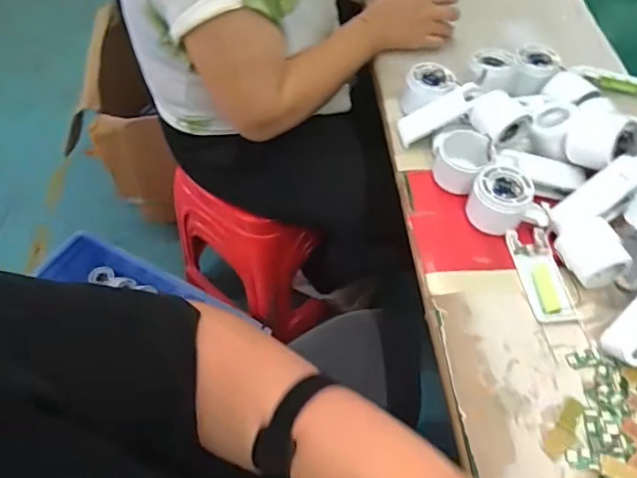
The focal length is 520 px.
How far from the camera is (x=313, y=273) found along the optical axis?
1.065 metres

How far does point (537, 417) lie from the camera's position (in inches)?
17.14

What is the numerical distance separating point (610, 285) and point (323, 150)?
0.435 m

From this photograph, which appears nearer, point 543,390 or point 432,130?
point 543,390

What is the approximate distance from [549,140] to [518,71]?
114mm

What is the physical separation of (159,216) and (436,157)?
1034 mm

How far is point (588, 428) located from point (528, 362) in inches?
2.67

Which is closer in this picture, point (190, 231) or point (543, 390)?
point (543, 390)

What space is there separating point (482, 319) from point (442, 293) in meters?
0.044

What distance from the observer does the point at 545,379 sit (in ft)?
1.495

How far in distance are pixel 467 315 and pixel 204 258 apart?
0.883 metres

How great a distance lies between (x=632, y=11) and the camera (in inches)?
40.58

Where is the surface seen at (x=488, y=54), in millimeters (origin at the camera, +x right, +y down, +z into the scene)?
(215, -233, 656)

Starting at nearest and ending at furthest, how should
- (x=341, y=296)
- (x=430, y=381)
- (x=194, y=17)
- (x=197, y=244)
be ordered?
(x=194, y=17) → (x=430, y=381) → (x=341, y=296) → (x=197, y=244)

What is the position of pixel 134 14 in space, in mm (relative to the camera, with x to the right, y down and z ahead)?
(-243, -296, 687)

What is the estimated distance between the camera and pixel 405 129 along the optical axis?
0.631 meters

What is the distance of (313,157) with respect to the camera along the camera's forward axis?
794mm

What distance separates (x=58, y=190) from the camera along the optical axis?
140.7 cm

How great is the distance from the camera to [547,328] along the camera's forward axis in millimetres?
481

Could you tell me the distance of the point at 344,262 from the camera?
968mm

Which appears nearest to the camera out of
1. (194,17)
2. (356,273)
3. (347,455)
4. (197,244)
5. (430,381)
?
(347,455)

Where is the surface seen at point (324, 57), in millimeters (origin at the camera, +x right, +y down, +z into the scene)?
(8, -240, 690)

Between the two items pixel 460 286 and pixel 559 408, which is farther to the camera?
pixel 460 286
